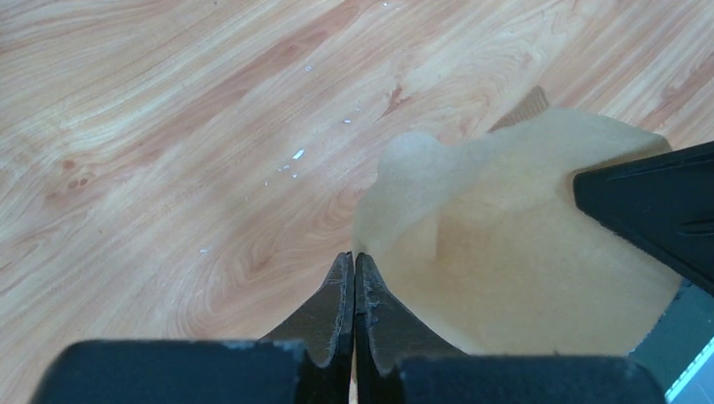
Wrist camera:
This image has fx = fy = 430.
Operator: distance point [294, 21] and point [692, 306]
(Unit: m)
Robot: roughly 0.39 metres
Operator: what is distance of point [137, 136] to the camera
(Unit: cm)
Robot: Around 24 centimetres.
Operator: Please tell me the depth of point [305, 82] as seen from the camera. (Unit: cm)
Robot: Estimated at 27 centimetres.
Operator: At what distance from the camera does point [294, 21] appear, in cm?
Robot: Its depth is about 26 centimetres.
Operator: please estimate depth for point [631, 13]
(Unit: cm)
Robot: The camera is 34 centimetres from point [631, 13].
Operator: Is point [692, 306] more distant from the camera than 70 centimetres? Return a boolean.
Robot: False
